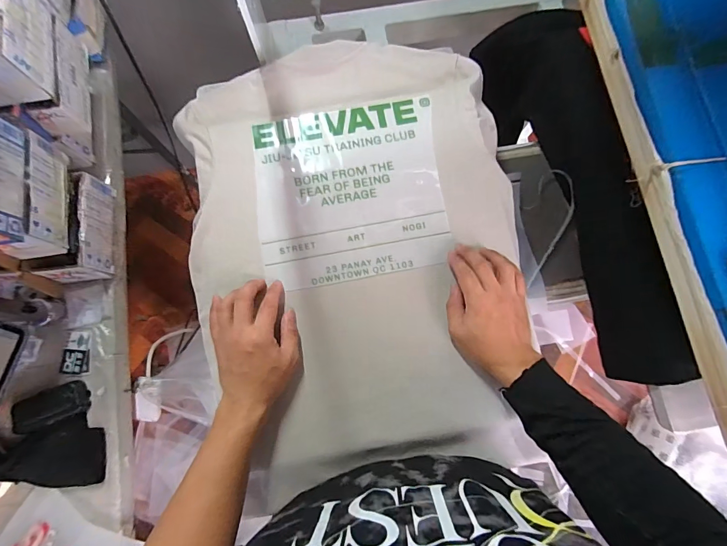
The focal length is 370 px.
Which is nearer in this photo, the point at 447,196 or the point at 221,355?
the point at 221,355

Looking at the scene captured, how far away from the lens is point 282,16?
27.86 inches

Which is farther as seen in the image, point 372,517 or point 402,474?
point 402,474

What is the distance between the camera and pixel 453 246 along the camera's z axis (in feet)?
1.631

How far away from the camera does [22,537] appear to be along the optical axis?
54.2cm

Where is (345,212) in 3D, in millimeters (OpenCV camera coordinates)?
(-25, -83, 505)

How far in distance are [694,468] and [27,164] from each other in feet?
6.059

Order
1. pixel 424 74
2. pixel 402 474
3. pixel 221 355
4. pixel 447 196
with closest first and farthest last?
1. pixel 402 474
2. pixel 221 355
3. pixel 447 196
4. pixel 424 74

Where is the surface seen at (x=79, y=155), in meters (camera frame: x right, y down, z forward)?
(-0.471, -0.194, 0.617)

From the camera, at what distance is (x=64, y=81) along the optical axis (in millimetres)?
541

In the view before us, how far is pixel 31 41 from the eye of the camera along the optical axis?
479 mm

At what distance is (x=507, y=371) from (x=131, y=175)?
143.2 centimetres

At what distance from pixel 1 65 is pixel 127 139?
566mm

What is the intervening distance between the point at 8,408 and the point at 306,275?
517 millimetres

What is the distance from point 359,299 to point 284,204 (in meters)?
0.166

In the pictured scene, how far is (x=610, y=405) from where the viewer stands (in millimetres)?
1324

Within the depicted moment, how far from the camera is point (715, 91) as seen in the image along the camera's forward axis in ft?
1.335

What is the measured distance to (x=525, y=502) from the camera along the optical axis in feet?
1.013

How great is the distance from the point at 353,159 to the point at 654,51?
0.366 m

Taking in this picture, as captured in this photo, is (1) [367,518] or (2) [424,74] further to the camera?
(2) [424,74]

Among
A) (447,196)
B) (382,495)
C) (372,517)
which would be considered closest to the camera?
(372,517)

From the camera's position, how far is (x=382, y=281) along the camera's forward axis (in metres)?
0.484

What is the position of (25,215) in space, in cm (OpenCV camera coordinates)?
(-42.6, -7.2, 46.9)
